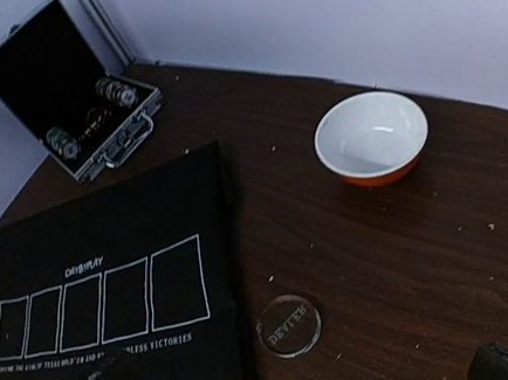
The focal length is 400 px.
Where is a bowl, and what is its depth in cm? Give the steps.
Location: (370, 137)
Endpoints: (315, 139), (426, 139)
Size in the image = 426 - 315 = 111 px
True size ≈ 11.5 cm
Distance = focal length · true size / size in the image = 400 · 11.5 / 111 = 41.4 cm
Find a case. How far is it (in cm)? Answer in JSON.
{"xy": [45, 71], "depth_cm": 63.3}
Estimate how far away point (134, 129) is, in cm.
60.7
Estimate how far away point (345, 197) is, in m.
0.427
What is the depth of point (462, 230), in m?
0.359
